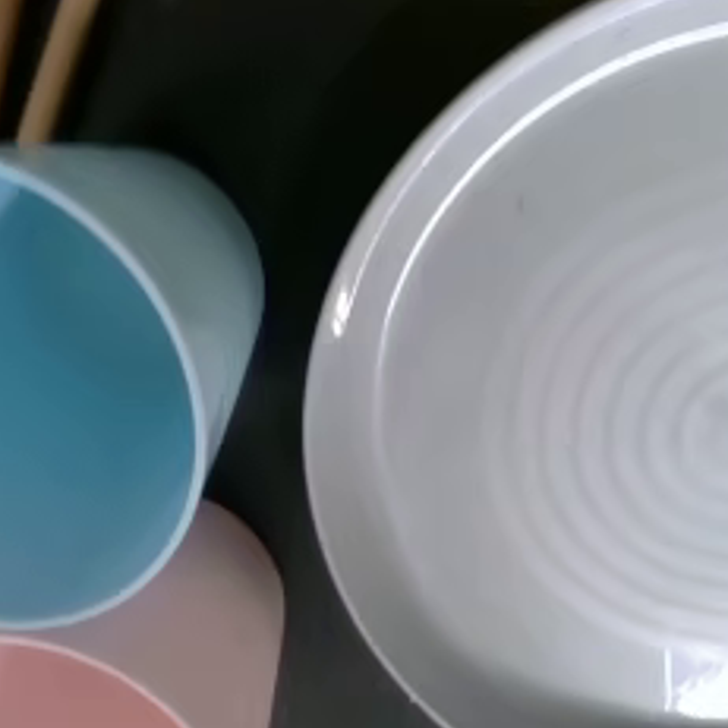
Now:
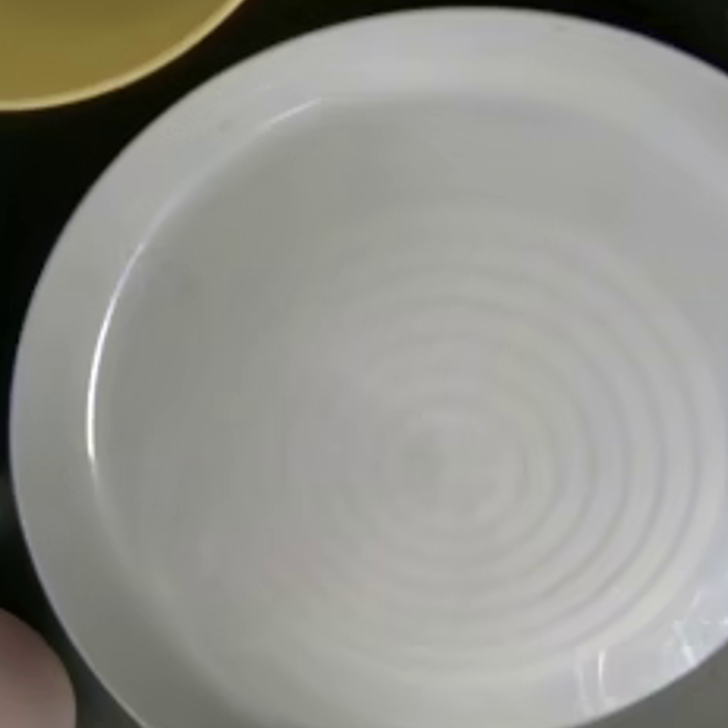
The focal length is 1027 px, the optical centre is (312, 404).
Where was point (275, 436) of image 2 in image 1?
[576, 370]
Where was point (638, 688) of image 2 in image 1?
out of view
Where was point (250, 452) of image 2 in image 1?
[544, 382]
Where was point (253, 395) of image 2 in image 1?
[565, 323]
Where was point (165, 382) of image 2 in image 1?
[473, 296]
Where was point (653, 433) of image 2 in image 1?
out of view
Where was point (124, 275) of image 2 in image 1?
[469, 174]
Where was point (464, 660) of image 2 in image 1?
[712, 629]
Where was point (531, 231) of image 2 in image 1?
out of view
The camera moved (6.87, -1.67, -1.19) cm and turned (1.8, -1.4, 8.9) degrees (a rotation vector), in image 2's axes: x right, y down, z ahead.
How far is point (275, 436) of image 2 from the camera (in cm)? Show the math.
Same point in image 1: (576, 370)
Lens distortion: small
With the camera's turn undone = (576, 370) rotated by (-1.8, 1.4, -8.9) degrees = (596, 359)
Shift in x = 596 - 275 = 321 px
Pixels from centre = 596 - 312 = 284 px
Depth = (focal length * move right - pixels from centre * move ahead) / shift = (1027 * 6.87 - 284 * (-1.19)) / 321 = (7055.49 - (-337.96)) / 321 = 7393.45 / 321 = 23.0 cm
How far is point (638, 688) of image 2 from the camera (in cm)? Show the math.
Same point in image 1: out of view, so can't triangulate
Depth by eye: about 23.6 cm
